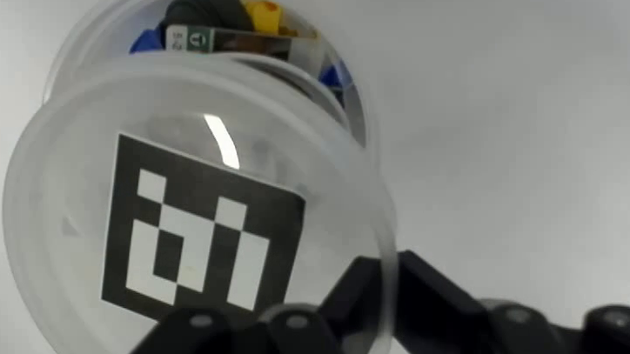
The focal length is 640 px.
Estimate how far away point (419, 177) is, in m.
0.287
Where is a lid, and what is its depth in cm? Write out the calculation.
Position in the image: (197, 197)
Opposite edges: (3, 226), (391, 204)
Span in pixels = √((391 - 3)² + (226 - 204)²) = 389 px
True span ≈ 11.5 cm
Depth = focal length × true span / span in pixels = 640 × 11.5 / 389 = 18.9 cm
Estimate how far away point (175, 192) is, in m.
0.185
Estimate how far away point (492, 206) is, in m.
0.288
